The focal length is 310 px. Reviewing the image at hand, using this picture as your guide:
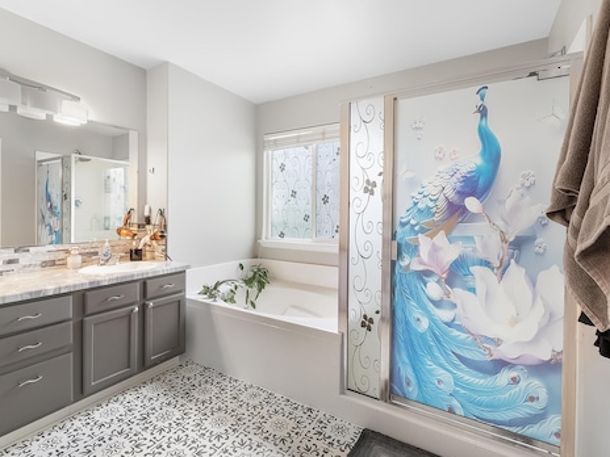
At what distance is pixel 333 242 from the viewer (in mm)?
3339

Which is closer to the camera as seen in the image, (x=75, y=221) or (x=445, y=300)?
(x=445, y=300)

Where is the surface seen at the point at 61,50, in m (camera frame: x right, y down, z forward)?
(-1.86, -1.36, 2.22)

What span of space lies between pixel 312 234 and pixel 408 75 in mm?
1817

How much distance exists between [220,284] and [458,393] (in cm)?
206

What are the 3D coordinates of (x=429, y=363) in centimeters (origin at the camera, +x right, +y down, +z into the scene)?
(66, 72, 175)

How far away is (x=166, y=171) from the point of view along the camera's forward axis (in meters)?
2.69

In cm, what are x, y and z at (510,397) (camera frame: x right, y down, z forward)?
(98, 81, 159)

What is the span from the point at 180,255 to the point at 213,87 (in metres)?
1.74

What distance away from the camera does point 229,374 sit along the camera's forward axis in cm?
246

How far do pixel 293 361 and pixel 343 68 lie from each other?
8.18 ft

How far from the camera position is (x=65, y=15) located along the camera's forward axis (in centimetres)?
200

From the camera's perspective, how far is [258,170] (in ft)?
12.3

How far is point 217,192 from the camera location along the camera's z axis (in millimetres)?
3221

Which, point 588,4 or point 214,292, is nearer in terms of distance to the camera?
point 588,4

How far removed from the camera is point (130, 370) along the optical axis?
7.23ft

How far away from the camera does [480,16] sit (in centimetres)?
208

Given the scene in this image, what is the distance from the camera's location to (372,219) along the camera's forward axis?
1842 mm

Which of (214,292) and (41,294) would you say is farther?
(214,292)

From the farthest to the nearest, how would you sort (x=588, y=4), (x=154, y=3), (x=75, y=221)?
(x=75, y=221)
(x=154, y=3)
(x=588, y=4)

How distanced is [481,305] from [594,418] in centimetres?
53

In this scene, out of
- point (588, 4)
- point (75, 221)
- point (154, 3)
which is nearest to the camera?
point (588, 4)

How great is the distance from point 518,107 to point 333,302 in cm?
219
